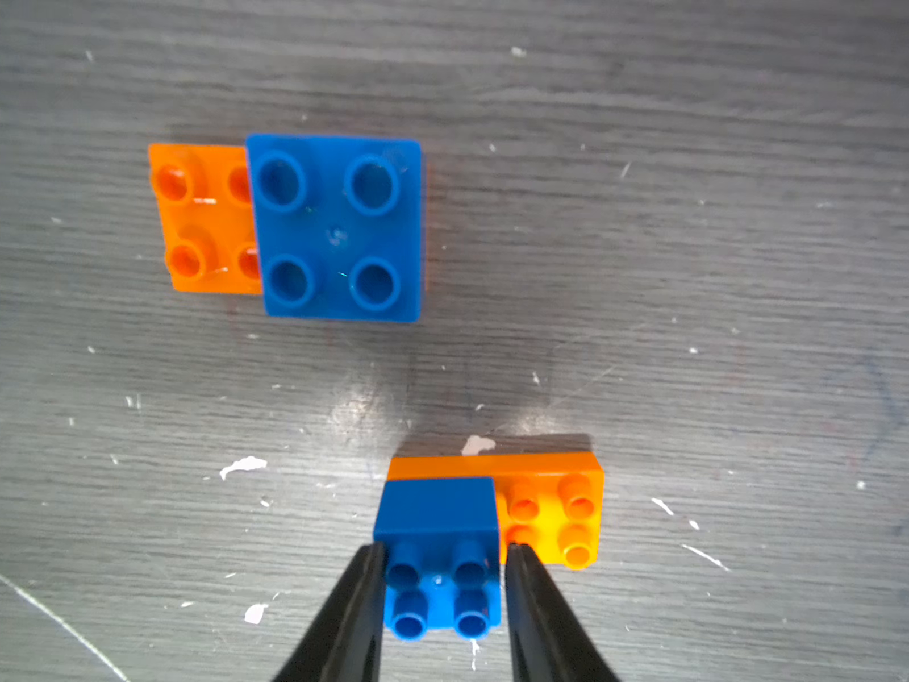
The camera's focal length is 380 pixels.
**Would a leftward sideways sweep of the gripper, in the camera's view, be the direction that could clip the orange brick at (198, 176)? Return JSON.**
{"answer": "yes"}

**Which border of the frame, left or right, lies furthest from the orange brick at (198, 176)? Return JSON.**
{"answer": "right"}

